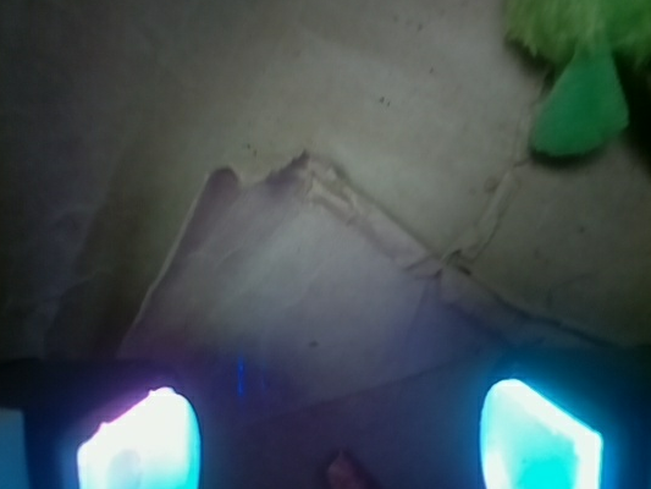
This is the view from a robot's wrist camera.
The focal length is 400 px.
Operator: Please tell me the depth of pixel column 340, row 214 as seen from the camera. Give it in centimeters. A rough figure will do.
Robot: Approx. 9 centimeters.
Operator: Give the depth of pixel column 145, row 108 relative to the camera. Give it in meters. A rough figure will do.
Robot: Approx. 0.09 meters.
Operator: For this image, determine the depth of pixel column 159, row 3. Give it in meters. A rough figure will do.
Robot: Approx. 0.09 meters.
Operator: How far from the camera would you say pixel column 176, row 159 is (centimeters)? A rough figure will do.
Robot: Approx. 10 centimeters.
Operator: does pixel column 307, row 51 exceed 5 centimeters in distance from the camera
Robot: Yes.
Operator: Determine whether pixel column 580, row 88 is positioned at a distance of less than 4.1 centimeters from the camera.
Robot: No.
